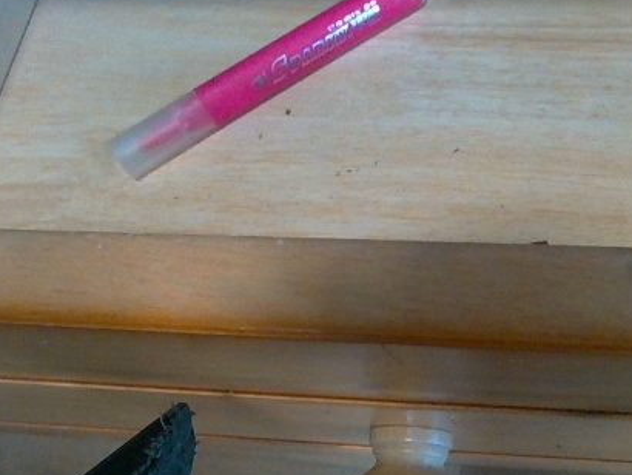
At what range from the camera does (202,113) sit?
22.2 centimetres

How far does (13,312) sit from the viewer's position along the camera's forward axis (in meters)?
0.089

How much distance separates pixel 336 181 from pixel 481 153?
0.051 meters

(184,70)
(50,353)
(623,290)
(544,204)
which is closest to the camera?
(623,290)

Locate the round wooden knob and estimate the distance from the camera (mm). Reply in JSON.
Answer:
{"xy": [409, 472], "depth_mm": 119}

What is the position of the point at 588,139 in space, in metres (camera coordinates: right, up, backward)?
(0.094, 0.034, -0.206)

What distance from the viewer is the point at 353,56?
0.771ft

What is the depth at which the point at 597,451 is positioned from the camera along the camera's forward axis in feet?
0.468

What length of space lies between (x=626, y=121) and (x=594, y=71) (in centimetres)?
2.3

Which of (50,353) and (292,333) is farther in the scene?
(50,353)

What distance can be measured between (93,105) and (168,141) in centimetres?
4.3

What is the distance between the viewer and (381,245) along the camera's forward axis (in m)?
0.080

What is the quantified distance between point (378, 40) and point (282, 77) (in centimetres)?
4.1

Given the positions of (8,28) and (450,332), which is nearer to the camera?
(450,332)

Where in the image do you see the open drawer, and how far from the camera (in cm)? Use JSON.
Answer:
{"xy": [353, 290], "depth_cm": 7.9}

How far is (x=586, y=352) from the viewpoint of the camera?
0.241 ft

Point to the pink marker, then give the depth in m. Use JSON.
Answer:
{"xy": [276, 65], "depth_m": 0.222}

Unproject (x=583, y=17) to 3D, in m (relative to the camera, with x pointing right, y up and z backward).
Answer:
(0.101, 0.083, -0.227)

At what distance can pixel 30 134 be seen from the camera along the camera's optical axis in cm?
24.5

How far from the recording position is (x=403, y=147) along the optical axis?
216mm
